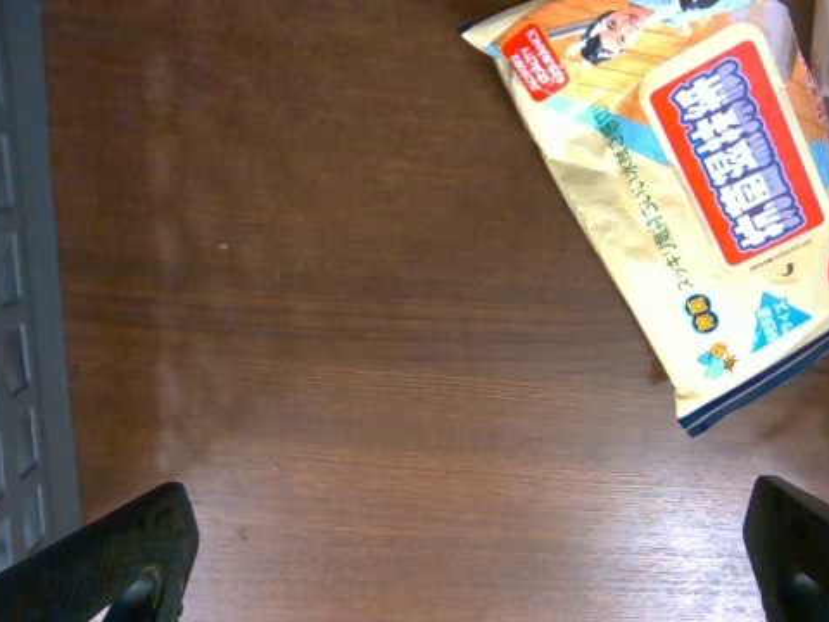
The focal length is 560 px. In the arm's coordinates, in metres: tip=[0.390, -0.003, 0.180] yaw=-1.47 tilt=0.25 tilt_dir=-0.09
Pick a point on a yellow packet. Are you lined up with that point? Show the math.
Yellow packet: at (664, 88)
Where the gripper would land: (455, 300)
Error right in the picture ≈ 0.086 m
Error up in the picture ≈ 0.096 m
Picture right, in the arm's axes = (cos(yaw), sin(yaw)) = (cos(-1.47), sin(-1.47)) = (0.101, -0.995)
Picture up, in the arm's axes = (-sin(yaw), cos(yaw)) = (0.995, 0.101)
Move = error right × picture right + error up × picture up = 0.086 × (0.101, -0.995) + 0.096 × (0.995, 0.101) = (0.104, -0.076) m
Target = tip + move = (0.390, -0.003) + (0.104, -0.076) = (0.494, -0.079) m
Length of the move = √(0.104² + (-0.076)²) = 0.129 m
Lined up (within 0.02 m)? 0.129 ≥ 0.02, so no
